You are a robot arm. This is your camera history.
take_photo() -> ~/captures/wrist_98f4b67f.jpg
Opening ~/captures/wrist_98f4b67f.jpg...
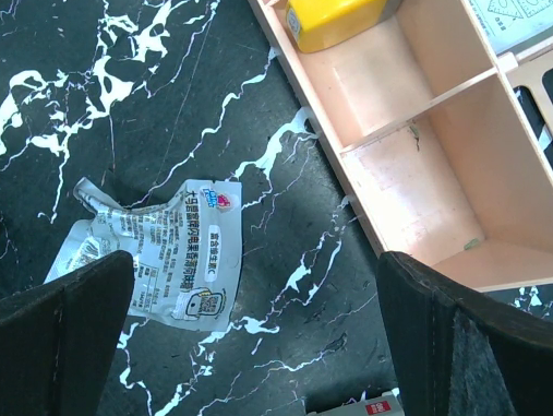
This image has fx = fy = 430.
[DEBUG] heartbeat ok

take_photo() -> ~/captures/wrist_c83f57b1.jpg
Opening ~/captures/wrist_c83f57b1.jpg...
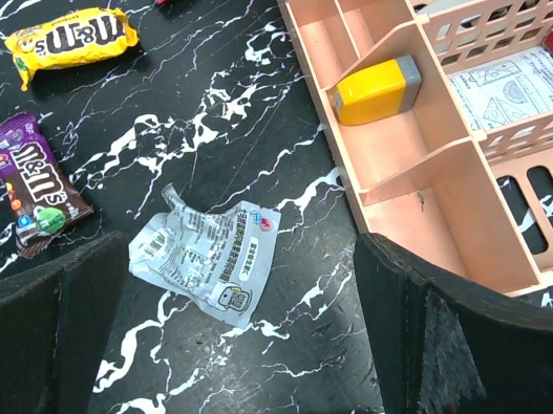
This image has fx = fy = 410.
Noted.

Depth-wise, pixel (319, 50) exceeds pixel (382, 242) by 20.2 centimetres.
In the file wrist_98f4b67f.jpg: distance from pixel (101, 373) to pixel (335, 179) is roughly 16.6 centimetres
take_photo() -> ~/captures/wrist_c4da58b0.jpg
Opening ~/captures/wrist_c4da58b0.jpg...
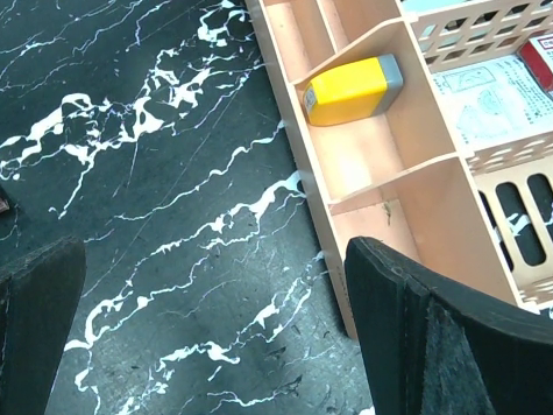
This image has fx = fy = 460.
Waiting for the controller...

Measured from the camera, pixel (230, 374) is 28.4 centimetres away.
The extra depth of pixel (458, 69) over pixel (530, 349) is 26.9 centimetres.
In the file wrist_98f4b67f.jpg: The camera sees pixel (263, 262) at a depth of 25.2 centimetres.
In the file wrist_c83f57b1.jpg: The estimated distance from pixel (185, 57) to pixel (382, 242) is 29.2 centimetres.
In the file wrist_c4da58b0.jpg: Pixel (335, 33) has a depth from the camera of 32.8 centimetres.
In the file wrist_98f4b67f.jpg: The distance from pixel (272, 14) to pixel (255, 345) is 18.1 centimetres.
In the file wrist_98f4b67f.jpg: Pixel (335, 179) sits 24.9 centimetres from the camera.
